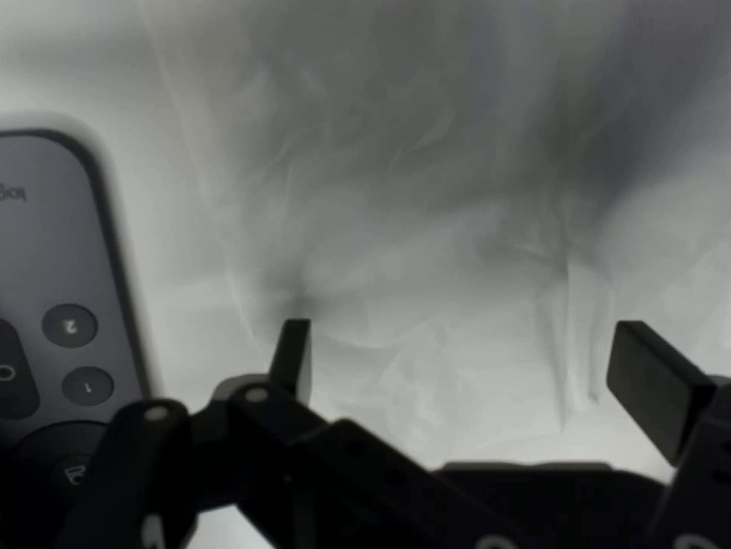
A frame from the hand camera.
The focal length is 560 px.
The distance from the camera to the spot at pixel <426, 392> is 20.1 centimeters.
Comparing the spot at pixel <237, 93> and the spot at pixel <506, 188>, the more distant object is the spot at pixel <506, 188>.
The estimated depth of the spot at pixel <87, 316> from the camera is 14.5 centimeters.
The spot at pixel <155, 101> sits 13.6 centimeters from the camera.
Judging by eye, the spot at pixel <521, 118> is 16.7 centimeters from the camera.
Looking through the camera, the spot at pixel <636, 504> is about 8.8 centimeters away.
